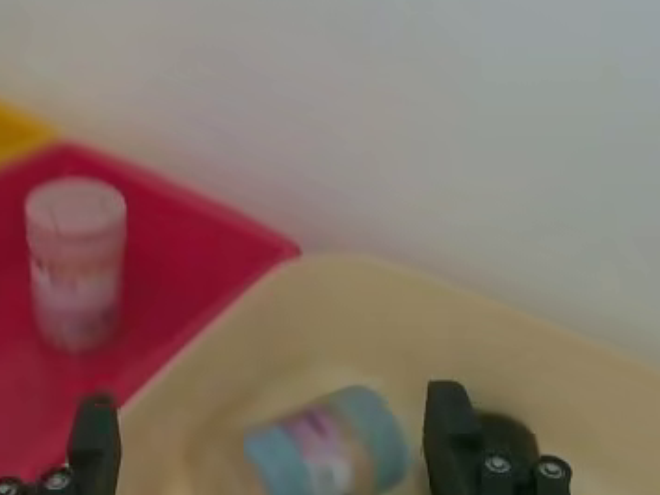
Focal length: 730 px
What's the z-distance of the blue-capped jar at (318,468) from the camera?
Approximately 29.6cm.
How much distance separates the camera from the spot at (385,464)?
About 31.6cm.
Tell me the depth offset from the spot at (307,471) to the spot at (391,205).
The spot at (391,205) sits 11.7cm further back.
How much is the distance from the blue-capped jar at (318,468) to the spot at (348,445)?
Around 1.8cm.
